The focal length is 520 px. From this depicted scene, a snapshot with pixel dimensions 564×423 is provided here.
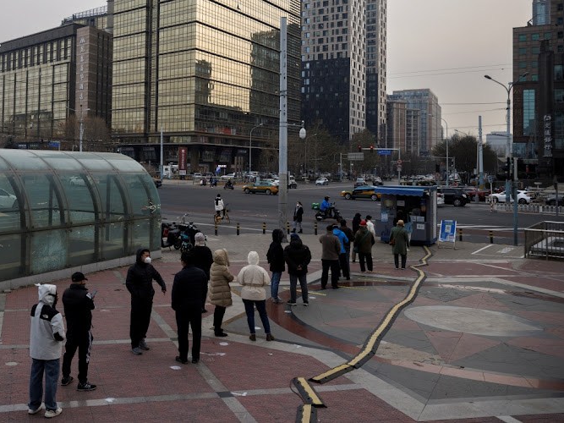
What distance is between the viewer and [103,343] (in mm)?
9386

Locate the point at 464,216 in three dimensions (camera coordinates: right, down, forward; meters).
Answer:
(14.20, 0.36, 40.92)

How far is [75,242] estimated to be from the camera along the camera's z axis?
1522 cm

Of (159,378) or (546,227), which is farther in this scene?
(546,227)

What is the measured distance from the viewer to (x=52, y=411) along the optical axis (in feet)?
20.7

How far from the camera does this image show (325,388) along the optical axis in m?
7.55

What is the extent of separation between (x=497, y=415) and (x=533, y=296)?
836cm

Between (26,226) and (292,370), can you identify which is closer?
(292,370)

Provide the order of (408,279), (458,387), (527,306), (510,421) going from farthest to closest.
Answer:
1. (408,279)
2. (527,306)
3. (458,387)
4. (510,421)

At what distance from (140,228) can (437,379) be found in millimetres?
12494

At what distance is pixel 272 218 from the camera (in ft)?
121

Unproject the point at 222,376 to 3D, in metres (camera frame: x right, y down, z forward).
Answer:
(-0.90, 2.50, 7.96)

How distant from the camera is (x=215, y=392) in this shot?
7.27 m

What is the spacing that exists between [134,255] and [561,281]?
13790 mm

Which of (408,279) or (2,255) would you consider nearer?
(2,255)

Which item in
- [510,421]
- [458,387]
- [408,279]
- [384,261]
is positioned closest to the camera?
[510,421]

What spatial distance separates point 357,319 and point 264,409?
5.10m

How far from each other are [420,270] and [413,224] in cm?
698

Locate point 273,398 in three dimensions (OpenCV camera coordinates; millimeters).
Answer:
(-116, 2547, 7151)

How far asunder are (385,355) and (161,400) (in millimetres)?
4035

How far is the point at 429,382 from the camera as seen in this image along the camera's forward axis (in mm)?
7902

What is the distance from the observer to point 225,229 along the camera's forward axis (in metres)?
29.5

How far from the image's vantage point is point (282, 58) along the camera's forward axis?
895 inches
